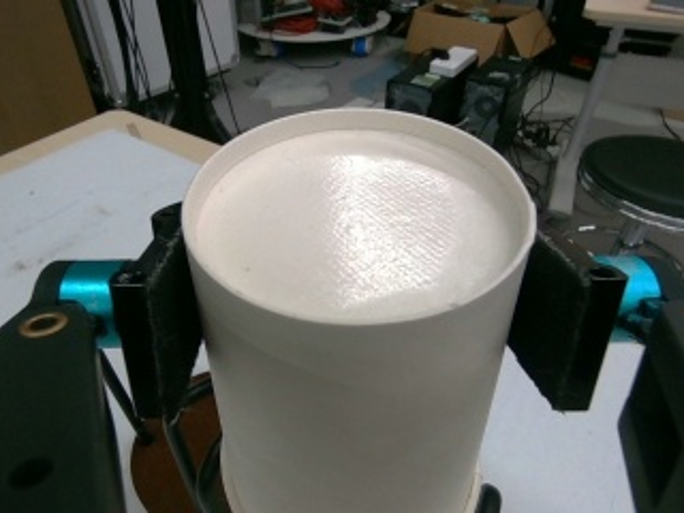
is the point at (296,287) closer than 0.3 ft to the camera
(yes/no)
yes
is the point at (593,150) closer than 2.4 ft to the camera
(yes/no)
no
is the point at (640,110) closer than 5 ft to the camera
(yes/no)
no
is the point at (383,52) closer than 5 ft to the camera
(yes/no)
no
